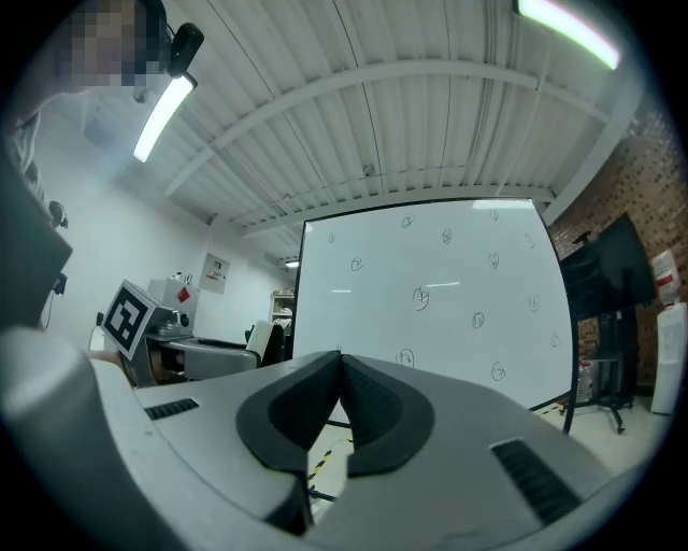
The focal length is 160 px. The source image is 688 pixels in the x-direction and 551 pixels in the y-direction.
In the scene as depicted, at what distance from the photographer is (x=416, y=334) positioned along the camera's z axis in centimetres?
49.7

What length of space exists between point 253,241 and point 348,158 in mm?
2410

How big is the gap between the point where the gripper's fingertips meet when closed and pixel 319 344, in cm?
52.2

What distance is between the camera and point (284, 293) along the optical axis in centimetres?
329.7

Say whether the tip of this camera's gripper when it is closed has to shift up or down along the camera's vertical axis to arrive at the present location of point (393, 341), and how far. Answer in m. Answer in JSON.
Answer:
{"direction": "down", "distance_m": 0.173}

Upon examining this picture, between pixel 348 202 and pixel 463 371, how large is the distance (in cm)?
221.5

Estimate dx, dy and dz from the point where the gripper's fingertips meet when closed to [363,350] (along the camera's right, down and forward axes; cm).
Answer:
(7.7, 20.8, 42.2)

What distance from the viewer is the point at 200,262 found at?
1.985m

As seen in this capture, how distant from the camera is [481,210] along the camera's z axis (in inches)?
21.55

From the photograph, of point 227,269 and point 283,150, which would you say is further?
point 227,269

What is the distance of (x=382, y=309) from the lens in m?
0.560

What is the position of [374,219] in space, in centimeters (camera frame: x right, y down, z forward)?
(13.8, -24.6, 69.3)

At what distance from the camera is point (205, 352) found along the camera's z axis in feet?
0.399

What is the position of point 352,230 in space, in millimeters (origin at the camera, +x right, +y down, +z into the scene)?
(38, -194, 708)

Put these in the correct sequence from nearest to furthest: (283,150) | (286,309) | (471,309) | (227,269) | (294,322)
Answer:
(471,309) → (294,322) → (283,150) → (227,269) → (286,309)

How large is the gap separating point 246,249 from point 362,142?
263.6 centimetres

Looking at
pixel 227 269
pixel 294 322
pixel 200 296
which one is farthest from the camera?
pixel 227 269

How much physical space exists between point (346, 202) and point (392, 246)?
179.3 cm

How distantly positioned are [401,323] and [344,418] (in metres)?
0.397

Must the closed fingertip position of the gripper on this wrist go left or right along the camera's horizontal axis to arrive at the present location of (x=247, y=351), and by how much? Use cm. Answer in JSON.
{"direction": "left", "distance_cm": 9.7}

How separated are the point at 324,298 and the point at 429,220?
0.541 metres

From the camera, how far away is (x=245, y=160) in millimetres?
1469

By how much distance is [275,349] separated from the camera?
17.4 cm

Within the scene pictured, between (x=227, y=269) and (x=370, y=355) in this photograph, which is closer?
(x=370, y=355)

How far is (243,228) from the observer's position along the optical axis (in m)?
2.697

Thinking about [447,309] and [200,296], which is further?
[200,296]

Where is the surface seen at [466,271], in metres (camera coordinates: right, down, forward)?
(0.440, -0.010, 0.505)
